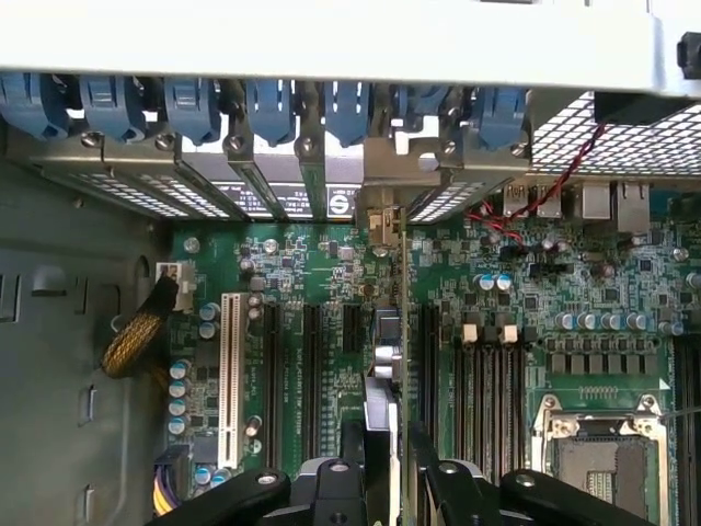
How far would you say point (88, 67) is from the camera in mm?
80

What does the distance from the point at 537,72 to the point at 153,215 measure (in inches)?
7.24

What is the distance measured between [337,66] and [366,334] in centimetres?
16.6

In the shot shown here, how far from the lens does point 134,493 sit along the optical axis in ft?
0.66

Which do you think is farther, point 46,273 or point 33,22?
point 46,273

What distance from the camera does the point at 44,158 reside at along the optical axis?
11.9 cm

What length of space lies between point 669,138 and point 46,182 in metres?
0.22

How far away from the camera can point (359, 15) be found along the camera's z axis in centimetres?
8.1

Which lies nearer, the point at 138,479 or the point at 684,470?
the point at 138,479

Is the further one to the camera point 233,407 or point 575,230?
point 575,230

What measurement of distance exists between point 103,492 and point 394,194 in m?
0.17

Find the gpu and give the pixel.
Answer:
(387, 400)

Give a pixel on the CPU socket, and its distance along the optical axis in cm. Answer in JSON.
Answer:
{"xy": [604, 439], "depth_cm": 23.2}

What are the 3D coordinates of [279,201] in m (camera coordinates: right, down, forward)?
(-0.030, -0.028, 0.184)

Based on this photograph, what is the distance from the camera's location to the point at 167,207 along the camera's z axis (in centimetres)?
19.3

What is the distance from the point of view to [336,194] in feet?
0.56

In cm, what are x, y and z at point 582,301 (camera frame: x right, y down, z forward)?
(12.9, 1.9, 23.7)

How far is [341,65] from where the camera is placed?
0.08 metres

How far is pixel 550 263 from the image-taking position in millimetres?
234
